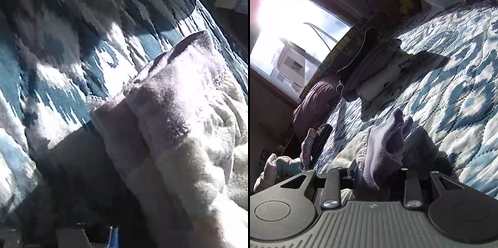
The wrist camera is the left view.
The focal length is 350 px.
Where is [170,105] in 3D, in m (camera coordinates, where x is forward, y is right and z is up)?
(0.131, 0.017, 0.007)

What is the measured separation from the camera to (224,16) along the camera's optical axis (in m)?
0.416

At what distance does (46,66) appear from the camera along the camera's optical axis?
0.485ft

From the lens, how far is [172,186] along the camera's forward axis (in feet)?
0.409

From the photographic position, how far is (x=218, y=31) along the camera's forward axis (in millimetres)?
368

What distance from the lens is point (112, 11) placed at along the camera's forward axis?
206mm

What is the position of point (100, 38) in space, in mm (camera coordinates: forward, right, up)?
(185, -14, 46)

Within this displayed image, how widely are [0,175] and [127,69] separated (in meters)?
0.102

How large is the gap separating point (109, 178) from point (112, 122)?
0.027 meters

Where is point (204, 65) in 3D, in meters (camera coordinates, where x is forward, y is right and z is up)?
(0.170, 0.039, 0.029)

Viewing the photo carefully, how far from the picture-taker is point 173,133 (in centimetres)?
12.8

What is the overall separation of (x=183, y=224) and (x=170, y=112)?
4.2cm

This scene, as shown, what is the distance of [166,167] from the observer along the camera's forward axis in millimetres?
125

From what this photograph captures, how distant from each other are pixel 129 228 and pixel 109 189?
0.059ft

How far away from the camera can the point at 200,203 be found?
0.121 meters

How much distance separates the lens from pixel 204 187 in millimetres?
123

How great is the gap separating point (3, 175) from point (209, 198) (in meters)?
0.072
